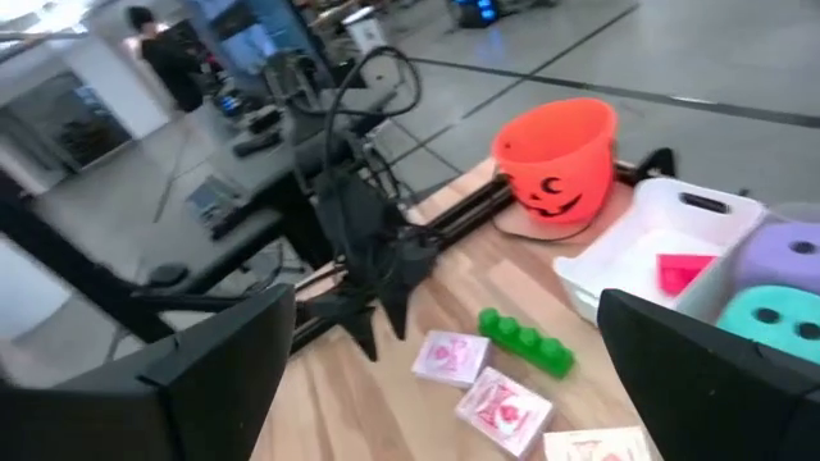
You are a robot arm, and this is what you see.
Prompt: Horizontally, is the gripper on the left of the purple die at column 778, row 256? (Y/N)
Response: Y

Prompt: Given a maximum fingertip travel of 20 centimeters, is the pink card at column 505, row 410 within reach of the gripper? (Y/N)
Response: N

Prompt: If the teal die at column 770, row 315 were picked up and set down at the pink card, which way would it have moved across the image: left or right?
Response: left

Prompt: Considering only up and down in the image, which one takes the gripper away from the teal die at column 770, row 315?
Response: up

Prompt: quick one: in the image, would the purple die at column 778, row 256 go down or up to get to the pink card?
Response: down

